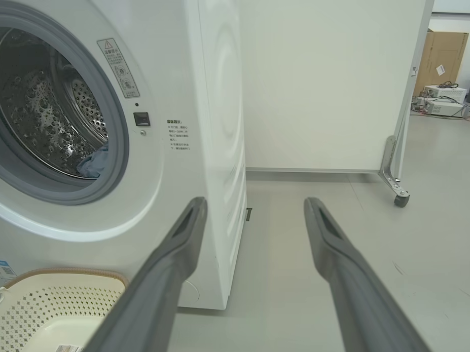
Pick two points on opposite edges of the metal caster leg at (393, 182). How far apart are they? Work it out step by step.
Physical size ~ 24.0 cm
Endpoints: (385, 146), (399, 207)
Apparent size = sqrt((399 - 385)**2 + (207 - 146)**2) = 63 px
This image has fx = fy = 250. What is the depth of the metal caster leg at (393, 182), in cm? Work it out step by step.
Depth = focal length * physical size / apparent size = 250 * 24.0 / 63 = 95.2 cm
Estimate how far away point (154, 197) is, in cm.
40.4
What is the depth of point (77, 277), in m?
0.511
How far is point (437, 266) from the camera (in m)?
0.659
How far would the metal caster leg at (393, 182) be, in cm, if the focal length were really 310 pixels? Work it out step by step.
Depth = focal length * physical size / apparent size = 310 * 24.0 / 63 = 118.1 cm
